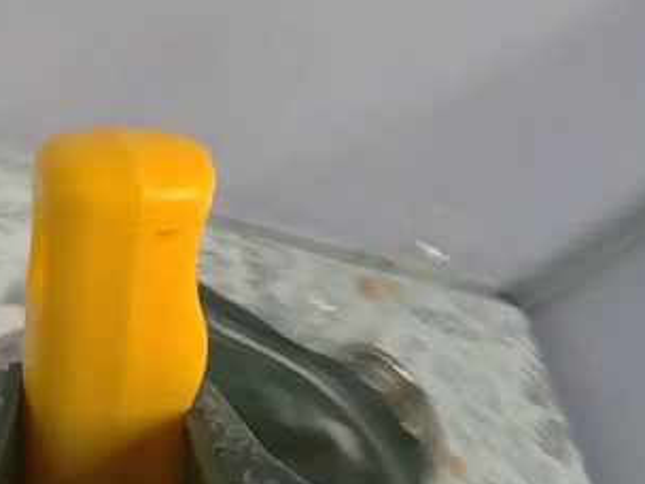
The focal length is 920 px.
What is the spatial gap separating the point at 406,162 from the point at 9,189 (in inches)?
15.48

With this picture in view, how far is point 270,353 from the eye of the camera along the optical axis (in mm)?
399

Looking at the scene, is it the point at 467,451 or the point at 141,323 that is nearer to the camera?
the point at 141,323

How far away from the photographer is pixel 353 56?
2.635 feet

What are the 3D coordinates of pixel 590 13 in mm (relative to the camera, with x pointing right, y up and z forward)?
(216, 189, 836)

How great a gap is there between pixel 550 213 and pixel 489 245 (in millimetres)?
73

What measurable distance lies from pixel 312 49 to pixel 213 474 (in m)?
0.709

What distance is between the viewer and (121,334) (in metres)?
0.114

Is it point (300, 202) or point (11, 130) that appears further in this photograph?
point (300, 202)

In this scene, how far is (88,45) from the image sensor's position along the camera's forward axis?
713 millimetres

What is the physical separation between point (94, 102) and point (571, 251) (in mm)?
620

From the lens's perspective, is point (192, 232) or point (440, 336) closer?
point (192, 232)

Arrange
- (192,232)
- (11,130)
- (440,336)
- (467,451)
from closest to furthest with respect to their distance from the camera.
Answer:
1. (192,232)
2. (11,130)
3. (467,451)
4. (440,336)

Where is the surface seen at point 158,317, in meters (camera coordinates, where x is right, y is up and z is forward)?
(-0.021, -0.010, 0.115)

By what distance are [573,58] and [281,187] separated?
28.3cm

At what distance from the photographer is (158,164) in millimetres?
112

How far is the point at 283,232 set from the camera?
3.181 feet

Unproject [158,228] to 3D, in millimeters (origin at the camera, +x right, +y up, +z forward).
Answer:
(-20, 2, 111)

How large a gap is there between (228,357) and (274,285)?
1.677 feet

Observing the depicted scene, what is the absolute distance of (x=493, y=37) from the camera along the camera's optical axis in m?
0.829

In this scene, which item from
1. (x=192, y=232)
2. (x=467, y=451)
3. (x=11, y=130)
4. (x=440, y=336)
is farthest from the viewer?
(x=440, y=336)

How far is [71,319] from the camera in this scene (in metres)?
0.113

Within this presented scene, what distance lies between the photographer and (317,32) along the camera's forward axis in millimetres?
771
